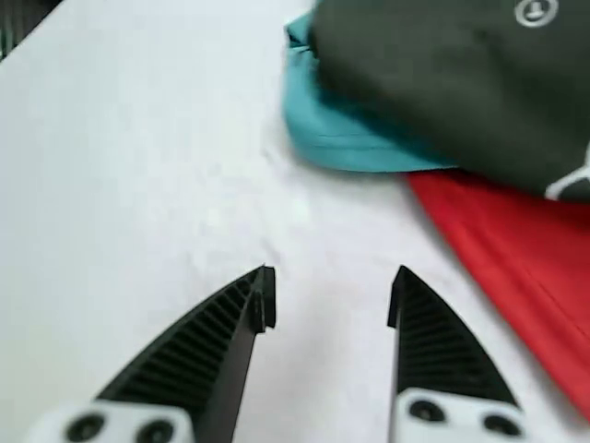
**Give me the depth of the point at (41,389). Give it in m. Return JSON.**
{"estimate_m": 0.289}

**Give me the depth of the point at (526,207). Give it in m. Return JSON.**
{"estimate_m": 0.174}

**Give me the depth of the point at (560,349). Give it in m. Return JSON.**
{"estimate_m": 0.159}

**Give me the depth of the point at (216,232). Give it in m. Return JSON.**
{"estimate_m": 0.255}

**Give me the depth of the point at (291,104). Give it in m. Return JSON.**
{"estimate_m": 0.218}

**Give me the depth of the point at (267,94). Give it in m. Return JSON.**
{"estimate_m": 0.266}

